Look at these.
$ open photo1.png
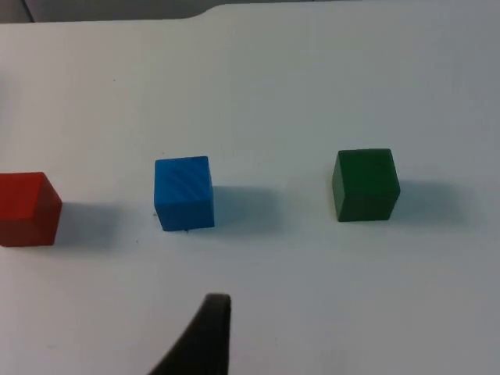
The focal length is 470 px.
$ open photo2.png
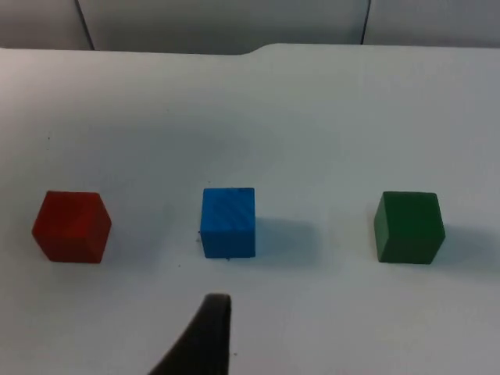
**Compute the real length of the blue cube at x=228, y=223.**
0.069 m

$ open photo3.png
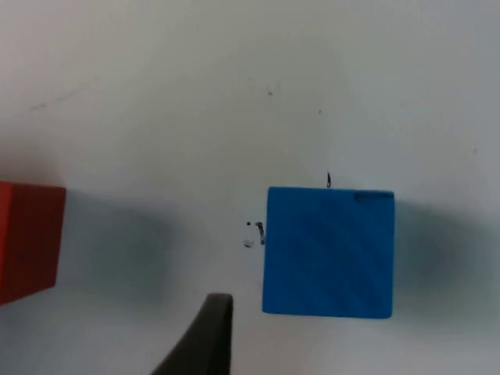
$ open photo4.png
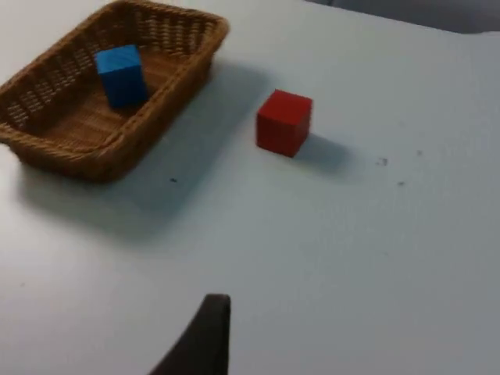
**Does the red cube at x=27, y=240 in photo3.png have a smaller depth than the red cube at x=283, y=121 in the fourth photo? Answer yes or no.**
Yes

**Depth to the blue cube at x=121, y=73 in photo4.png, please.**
0.580 m

